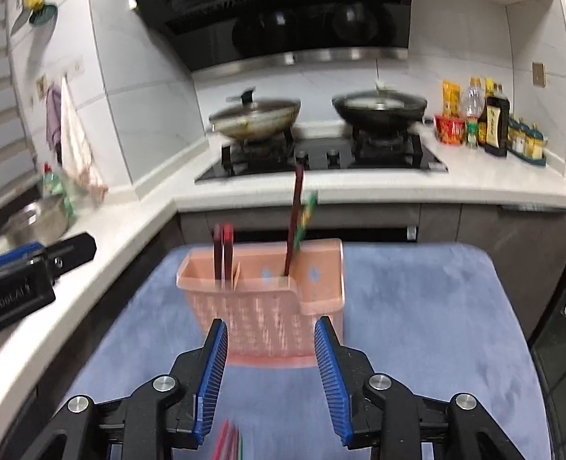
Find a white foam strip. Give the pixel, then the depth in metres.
I can't find the white foam strip in this picture.

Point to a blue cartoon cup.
I can't find the blue cartoon cup in this picture.

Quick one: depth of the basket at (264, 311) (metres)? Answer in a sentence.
The basket at (264, 311) lies at roughly 0.312 m from the camera.

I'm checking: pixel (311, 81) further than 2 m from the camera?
no

